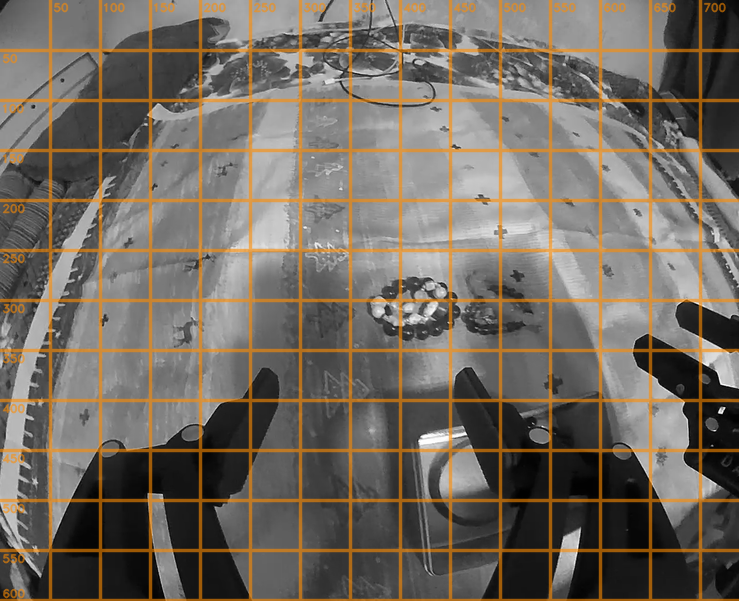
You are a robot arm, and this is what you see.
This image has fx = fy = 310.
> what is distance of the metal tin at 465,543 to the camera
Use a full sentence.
Looking through the camera, the metal tin at 465,543 is about 16.9 cm away.
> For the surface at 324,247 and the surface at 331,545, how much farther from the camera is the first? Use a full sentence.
The extra depth of the surface at 324,247 over the surface at 331,545 is 13.3 cm.
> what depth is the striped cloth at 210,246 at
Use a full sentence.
The distance from the camera to the striped cloth at 210,246 is 29.9 cm.
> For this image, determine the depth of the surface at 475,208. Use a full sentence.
In camera coordinates, the surface at 475,208 has a depth of 33.4 cm.
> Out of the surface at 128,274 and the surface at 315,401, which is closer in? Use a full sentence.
The surface at 128,274 and the surface at 315,401 differ in depth, and the closer of them is the surface at 315,401.
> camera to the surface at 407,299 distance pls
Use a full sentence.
The camera is separated from the surface at 407,299 by 27.5 cm.
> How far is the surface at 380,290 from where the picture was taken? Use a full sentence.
The surface at 380,290 has a depth from the camera of 27.7 cm.
